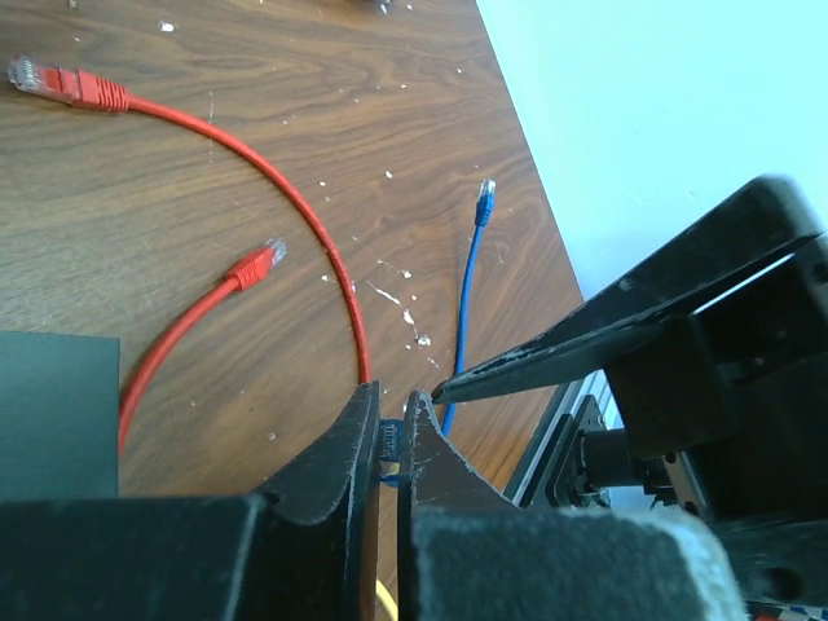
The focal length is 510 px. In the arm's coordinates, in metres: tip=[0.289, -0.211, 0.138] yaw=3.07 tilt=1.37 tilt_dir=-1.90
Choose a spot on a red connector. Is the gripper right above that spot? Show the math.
Red connector: at (79, 89)
Spot straight below the gripper: (175, 442)
Offset right in the picture ≈ -0.077 m
Offset up in the picture ≈ 0.137 m
Picture right, in the arm's axes = (cos(yaw), sin(yaw)) = (cos(3.07), sin(3.07)) = (-0.997, 0.072)
Picture up, in the arm's axes = (-sin(yaw), cos(yaw)) = (-0.072, -0.997)
Move = offset right × picture right + offset up × picture up = -0.077 × (-0.997, 0.072) + 0.137 × (-0.072, -0.997) = (0.067, -0.142) m
New position = tip + move = (0.289, -0.211) + (0.067, -0.142) = (0.356, -0.353) m
Distance to move = √(0.067² + (-0.142)²) = 0.157 m
Lined up (within 0.02 m)? 0.157 ≥ 0.02, so no
